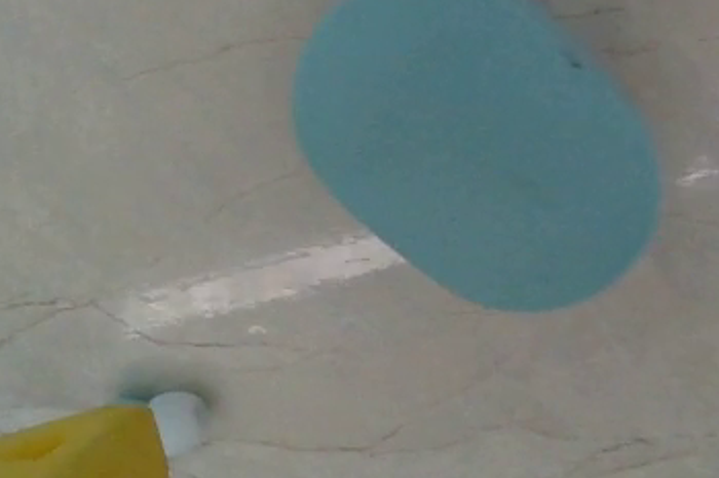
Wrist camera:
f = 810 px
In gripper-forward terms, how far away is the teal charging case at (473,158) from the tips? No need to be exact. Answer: Close to 3cm.
